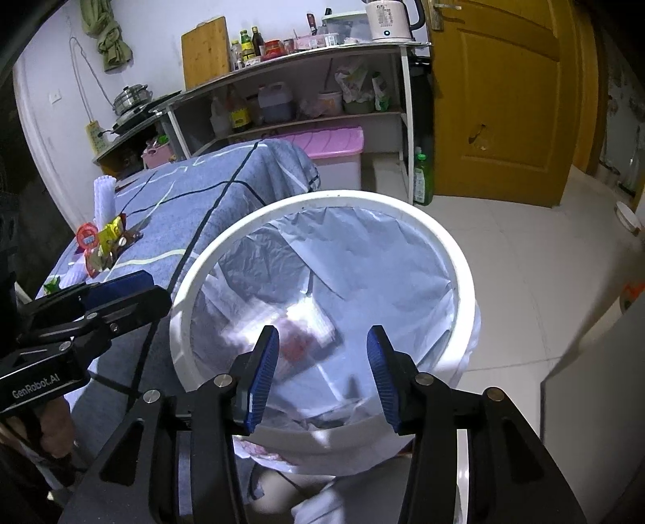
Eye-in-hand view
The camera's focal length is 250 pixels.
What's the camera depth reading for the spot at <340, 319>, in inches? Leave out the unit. 12.1
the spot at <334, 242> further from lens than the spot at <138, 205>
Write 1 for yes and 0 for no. 0
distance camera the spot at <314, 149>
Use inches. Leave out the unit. 34.7
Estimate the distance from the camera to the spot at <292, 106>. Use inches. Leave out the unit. 40.7
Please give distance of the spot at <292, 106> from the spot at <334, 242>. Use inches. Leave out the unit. 43.1
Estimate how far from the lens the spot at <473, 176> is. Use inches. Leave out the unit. 37.0
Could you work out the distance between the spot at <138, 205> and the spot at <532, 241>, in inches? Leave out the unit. 54.1
